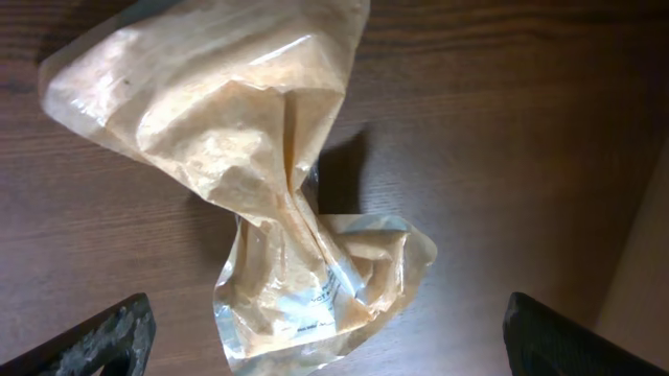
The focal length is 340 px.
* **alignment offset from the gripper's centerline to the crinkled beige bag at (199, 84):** left by 5 centimeters, up by 5 centimeters
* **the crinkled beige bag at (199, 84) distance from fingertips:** 10 centimeters
